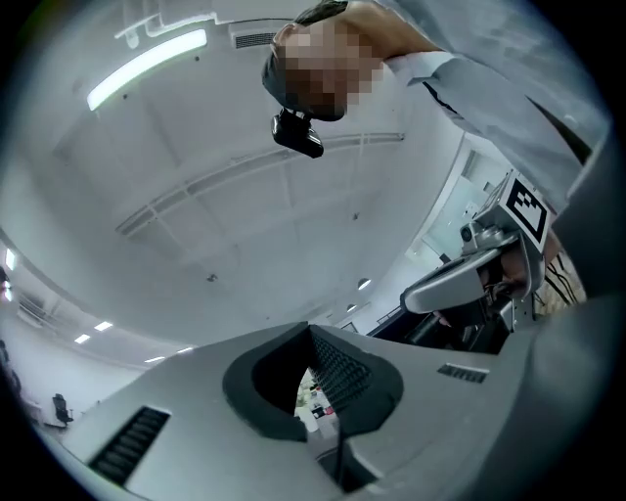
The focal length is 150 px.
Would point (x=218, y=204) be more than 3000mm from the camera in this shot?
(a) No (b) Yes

(a)

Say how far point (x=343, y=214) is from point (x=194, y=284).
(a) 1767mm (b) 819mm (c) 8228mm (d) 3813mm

(d)

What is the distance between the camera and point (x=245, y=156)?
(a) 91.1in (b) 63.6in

(b)

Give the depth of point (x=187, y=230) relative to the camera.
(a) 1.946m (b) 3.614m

(a)

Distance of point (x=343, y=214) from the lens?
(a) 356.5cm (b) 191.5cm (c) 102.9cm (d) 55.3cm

(a)

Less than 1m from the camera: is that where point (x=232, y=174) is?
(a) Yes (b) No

(b)

